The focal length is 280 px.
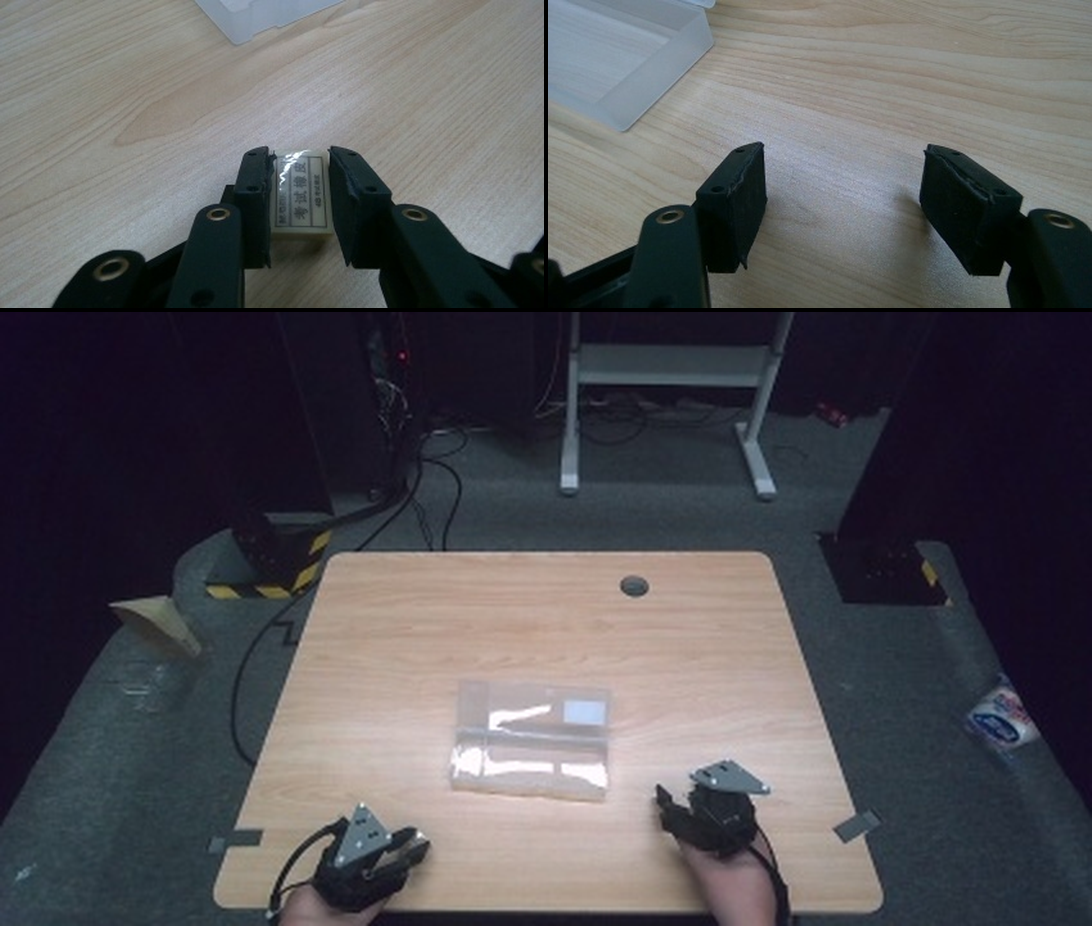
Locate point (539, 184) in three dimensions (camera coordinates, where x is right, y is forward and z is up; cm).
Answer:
(11.3, 11.7, -1.3)

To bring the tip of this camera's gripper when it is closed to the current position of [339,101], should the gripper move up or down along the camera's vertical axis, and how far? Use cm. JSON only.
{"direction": "up", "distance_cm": 3.3}

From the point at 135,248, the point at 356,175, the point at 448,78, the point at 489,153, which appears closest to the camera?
the point at 356,175

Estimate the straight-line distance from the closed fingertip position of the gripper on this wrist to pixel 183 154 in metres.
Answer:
0.05

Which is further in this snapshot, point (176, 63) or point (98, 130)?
point (176, 63)

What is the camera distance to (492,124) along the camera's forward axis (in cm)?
13.1

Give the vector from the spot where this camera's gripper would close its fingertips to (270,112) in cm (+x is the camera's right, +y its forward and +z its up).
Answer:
(-1.1, 1.8, 2.7)

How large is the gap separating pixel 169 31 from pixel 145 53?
0.02 m

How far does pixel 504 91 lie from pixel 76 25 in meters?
0.24

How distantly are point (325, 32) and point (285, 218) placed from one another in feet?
0.39

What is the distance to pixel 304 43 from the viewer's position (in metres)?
0.15

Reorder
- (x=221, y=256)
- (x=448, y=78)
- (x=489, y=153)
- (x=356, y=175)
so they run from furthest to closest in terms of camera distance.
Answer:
(x=448, y=78), (x=489, y=153), (x=356, y=175), (x=221, y=256)

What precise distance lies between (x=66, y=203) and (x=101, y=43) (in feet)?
0.31

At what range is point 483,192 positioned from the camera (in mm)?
114

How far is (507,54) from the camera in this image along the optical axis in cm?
15.4

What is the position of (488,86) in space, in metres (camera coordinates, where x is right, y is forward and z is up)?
(0.111, 0.142, 0.035)

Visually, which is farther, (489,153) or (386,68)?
(386,68)

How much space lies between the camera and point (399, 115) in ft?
0.43

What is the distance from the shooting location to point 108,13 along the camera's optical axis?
166mm

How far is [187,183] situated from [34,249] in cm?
5.9

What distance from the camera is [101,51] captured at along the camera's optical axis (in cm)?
15.1

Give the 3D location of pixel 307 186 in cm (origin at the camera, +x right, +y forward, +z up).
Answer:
(1.2, 9.4, -1.1)

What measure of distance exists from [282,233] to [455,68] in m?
0.13

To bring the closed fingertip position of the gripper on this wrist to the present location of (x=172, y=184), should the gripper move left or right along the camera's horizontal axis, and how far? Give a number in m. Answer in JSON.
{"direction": "left", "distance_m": 0.050}

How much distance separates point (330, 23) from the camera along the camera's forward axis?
164mm

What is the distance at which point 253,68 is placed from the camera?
0.476 feet

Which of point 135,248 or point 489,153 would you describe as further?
point 489,153
